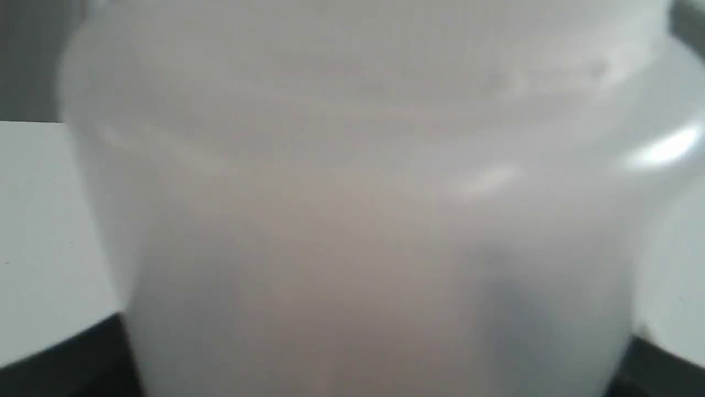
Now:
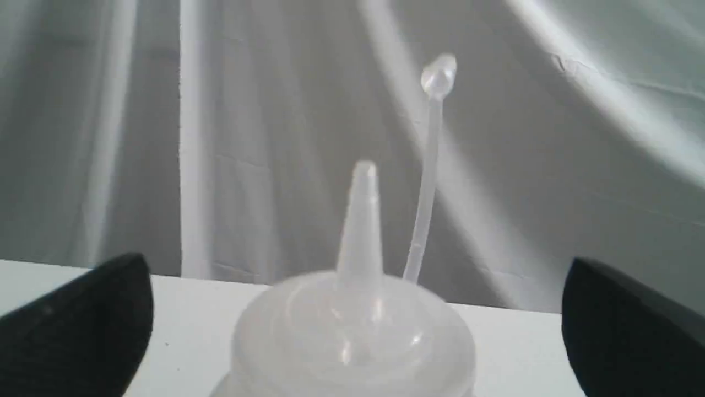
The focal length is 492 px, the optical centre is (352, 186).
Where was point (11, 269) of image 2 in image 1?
[8, 129]
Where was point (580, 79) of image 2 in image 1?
out of view
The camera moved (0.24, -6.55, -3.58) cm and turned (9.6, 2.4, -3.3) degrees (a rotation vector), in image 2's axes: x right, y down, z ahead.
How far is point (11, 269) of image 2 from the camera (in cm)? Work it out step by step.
In image 1: (8, 129)
Lens distortion: small
Without the rotation = (8, 129) rotated by (-9.6, -2.4, 3.3) degrees = (-19, 190)
Shift in y = 190 - 269 = -79 px
Pixels from centre = 190 - 186 = 4 px
Depth = (focal length × move down - pixels from centre × move ahead) / shift = (492 × (-6.55) - 4 × (-3.58)) / (-79) = (-3222.6 - (-14.32)) / (-79) = -3208.28 / (-79) = 40.6 cm
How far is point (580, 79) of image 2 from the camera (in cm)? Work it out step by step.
In image 1: out of view, so can't triangulate
Estimated depth ≈ 82.2 cm
